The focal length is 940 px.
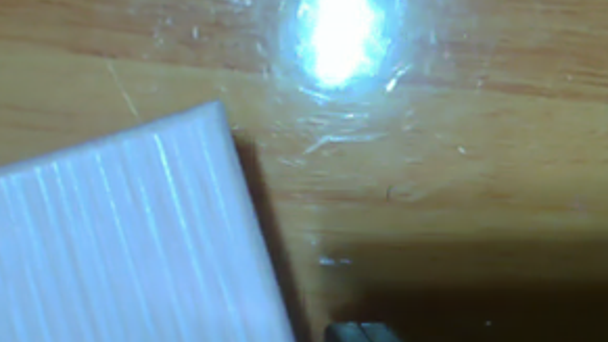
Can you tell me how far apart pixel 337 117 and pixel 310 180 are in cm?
1.9

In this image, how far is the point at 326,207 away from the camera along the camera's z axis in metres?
0.266

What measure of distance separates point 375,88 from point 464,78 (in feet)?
0.079

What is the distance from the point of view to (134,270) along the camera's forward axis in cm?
18.6

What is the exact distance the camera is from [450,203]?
264mm

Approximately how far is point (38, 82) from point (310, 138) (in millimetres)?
80

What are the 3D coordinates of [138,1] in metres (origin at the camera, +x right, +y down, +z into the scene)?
(-0.047, -0.049, 0.265)

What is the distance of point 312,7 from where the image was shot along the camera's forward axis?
264mm

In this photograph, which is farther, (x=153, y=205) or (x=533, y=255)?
(x=533, y=255)

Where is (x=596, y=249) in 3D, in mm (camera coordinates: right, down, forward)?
(77, 21, 263)

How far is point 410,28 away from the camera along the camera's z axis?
0.862 ft

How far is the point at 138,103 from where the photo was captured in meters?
0.266

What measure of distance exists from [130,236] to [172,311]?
0.056 feet

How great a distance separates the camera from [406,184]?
0.868 feet

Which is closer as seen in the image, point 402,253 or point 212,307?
point 212,307

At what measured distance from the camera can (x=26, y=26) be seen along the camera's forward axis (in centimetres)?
26.6

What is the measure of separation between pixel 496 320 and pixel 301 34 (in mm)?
94

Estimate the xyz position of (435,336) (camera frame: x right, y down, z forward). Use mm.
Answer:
(35, 45, 266)

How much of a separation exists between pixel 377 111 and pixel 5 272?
11.8 centimetres

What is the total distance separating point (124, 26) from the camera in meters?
0.266

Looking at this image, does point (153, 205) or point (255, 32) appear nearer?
point (153, 205)
